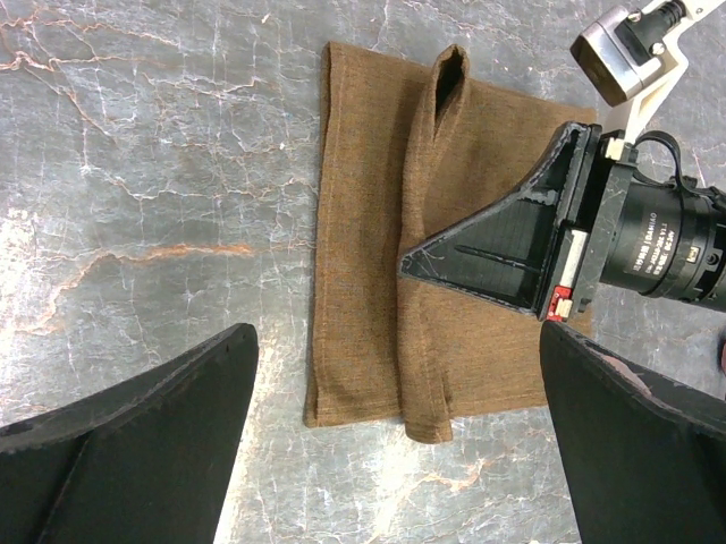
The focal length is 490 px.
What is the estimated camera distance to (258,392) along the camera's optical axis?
11.35 inches

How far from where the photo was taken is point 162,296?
26.5cm

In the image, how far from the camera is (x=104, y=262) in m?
0.252

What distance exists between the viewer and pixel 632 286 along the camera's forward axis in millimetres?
245

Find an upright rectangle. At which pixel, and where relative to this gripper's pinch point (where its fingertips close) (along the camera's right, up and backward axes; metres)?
[362, 226], offset (-0.010, 0.048, -0.165)

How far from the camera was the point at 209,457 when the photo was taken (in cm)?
11.5

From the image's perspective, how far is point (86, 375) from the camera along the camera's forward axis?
25.0cm

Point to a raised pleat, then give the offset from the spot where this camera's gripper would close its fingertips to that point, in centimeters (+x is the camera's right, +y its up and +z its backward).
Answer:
(447, 85), offset (4.7, 14.5, -17.7)

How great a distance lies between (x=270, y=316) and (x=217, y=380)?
6.75 inches

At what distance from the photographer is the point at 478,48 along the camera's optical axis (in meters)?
0.354

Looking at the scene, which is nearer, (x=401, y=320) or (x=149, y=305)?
(x=149, y=305)

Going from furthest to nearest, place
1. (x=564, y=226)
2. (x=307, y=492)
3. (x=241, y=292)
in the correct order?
1. (x=307, y=492)
2. (x=241, y=292)
3. (x=564, y=226)

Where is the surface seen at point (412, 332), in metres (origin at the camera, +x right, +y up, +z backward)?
(0.030, -0.037, -0.297)

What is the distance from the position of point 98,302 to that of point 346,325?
0.446ft

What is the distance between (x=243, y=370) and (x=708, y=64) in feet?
1.963

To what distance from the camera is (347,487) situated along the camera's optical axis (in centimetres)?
31.7

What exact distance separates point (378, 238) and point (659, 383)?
0.237 meters

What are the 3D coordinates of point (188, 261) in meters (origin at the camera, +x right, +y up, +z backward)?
(-0.092, 0.006, -0.270)

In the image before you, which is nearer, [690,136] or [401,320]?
[401,320]
